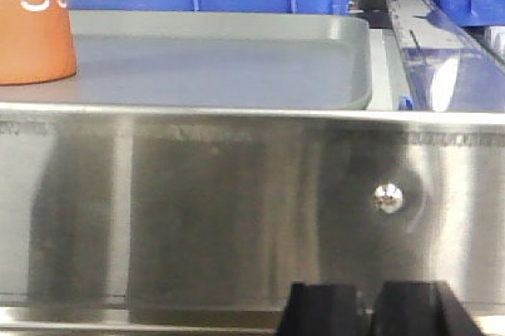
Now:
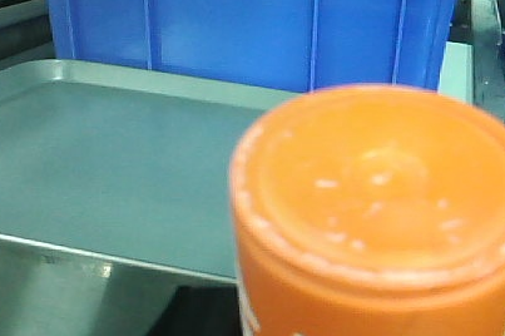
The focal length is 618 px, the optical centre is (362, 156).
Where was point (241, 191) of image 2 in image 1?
moved
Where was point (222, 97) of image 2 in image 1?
[93, 35]
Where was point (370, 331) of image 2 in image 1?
out of view
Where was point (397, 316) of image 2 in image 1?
out of view
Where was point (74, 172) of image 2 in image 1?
out of view
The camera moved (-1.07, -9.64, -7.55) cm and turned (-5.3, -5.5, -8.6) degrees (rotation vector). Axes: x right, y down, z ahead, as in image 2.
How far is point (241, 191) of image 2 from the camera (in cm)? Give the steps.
Same point in image 1: it moved, so can't triangulate
Depth: about 8.0 cm
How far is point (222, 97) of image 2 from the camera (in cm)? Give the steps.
Same point in image 1: (93, 35)
Lens distortion: small
Corrected for the turn = (93, 35) rotated by (5.3, 5.5, 8.6) degrees = (180, -55)
Shift in y = -55 - 97 = -152 px
Pixels from centre = -55 - 156 = -211 px
Depth = (focal length * move down - pixels from centre * move ahead) / shift = (618 * (-9.64) - (-211) * (-7.55)) / (-152) = (-5957.52 - 1593.05) / (-152) = -7550.57 / (-152) = 49.7 cm
